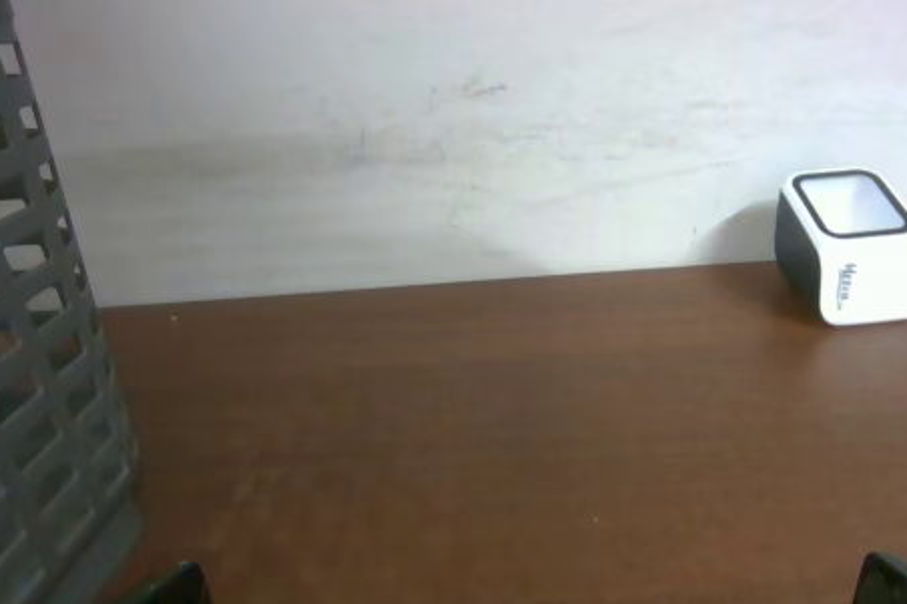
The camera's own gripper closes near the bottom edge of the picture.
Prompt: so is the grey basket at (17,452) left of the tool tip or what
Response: yes

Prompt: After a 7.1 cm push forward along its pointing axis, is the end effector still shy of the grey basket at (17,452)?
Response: yes

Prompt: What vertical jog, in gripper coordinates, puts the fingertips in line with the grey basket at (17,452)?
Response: 7.6 cm down

